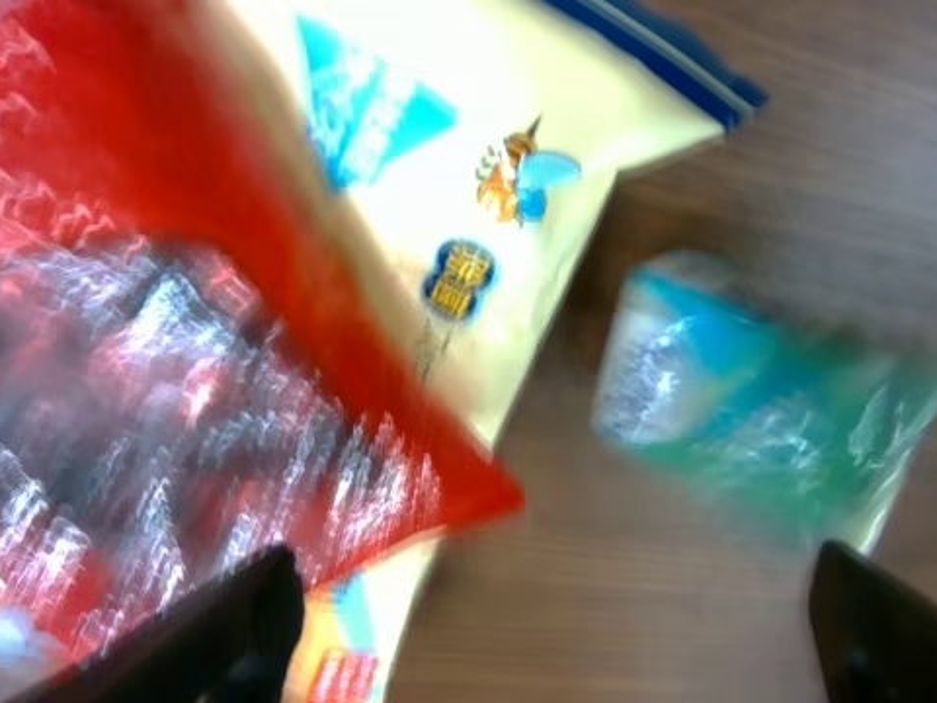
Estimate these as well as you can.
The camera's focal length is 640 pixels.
Q: Left or right: which lateral move takes the gripper toward the green packet?
A: right
Q: To get the green packet over to the red pouch, would it have to move closer to the camera or farther from the camera?
A: closer
Q: In the frame, is the green packet to the right or to the left of the red pouch?
A: right
Q: On the screen, to get to the green packet, which vertical direction does the red pouch need to take?
A: down
